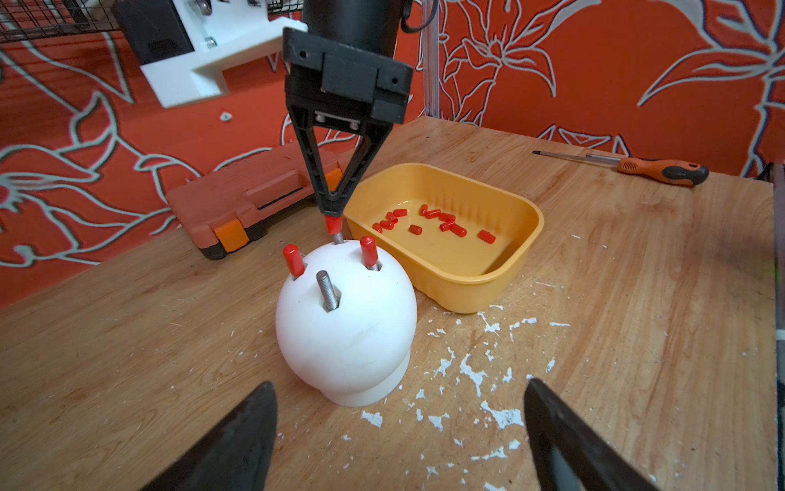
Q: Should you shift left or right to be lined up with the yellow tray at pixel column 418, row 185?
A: Right
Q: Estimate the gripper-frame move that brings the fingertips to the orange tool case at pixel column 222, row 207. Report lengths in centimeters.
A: Left 26.2 cm; down 6.0 cm; forward 32.4 cm
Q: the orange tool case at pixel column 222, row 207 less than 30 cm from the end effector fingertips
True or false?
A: False
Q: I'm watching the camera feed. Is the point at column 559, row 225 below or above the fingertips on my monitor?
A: Above
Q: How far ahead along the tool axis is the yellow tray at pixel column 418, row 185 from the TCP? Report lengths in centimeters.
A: ~37.8 cm
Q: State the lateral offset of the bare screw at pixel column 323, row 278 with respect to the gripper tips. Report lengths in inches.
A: Left 1.9 in
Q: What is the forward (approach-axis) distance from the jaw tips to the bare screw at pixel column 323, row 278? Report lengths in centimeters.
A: ~8.6 cm
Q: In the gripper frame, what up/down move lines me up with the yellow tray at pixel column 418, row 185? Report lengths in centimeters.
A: Down 4.4 cm
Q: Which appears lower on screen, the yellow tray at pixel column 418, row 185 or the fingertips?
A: The fingertips
